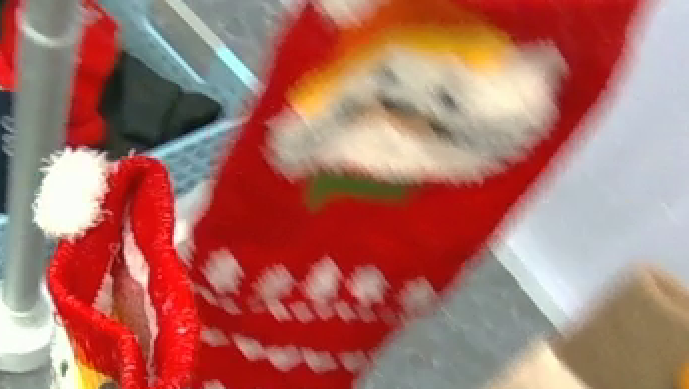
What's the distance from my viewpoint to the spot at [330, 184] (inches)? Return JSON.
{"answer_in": 7.8}
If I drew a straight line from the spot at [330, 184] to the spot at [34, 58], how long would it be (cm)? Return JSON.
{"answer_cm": 19.8}
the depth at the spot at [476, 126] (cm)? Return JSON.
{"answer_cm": 19.1}
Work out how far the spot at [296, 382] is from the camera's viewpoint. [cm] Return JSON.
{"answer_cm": 24.5}
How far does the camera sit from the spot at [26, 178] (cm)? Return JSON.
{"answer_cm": 40.4}
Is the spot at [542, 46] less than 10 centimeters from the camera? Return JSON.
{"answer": false}
